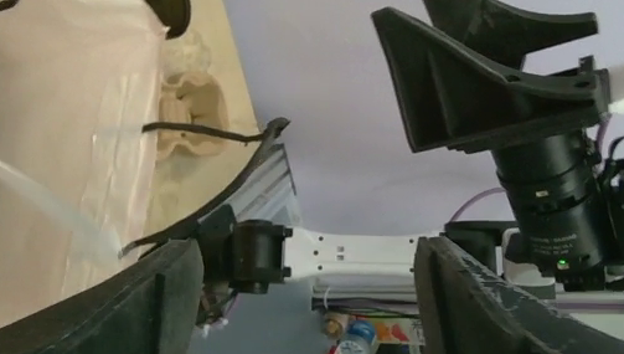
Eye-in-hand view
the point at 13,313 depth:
314 millimeters
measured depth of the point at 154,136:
322 millimeters
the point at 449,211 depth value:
874 millimeters
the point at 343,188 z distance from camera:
943 millimeters
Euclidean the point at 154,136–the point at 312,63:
580 millimeters
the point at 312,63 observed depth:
872 millimeters
